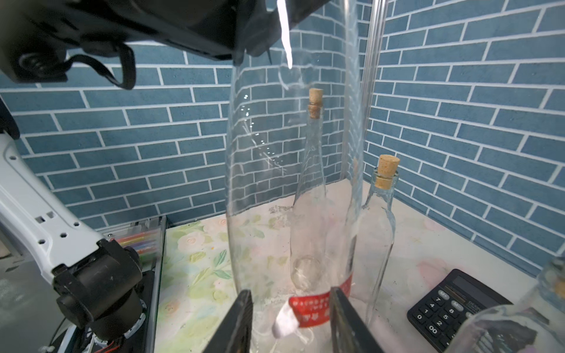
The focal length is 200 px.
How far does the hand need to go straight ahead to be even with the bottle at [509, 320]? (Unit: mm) Roughly 26 millimetres.
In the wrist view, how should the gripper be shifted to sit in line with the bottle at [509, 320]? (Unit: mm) Slide 164 millimetres to the right and 61 millimetres down.
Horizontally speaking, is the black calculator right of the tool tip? Yes
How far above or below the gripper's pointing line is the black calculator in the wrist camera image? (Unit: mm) Target offset 242 millimetres down.
